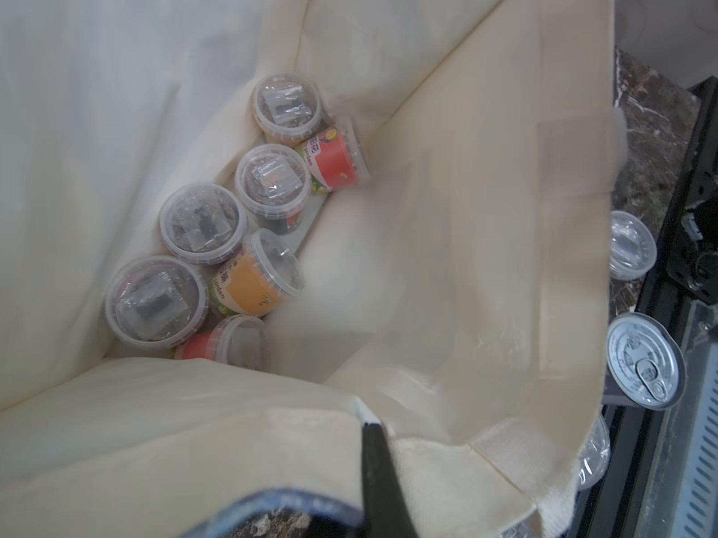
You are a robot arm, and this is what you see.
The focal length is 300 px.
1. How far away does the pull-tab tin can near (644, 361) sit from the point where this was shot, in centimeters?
25.9 centimeters
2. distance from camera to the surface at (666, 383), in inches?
10.0 inches
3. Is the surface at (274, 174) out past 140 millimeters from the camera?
Yes
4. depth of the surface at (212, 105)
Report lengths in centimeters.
25.1 centimeters
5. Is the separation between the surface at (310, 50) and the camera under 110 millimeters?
No
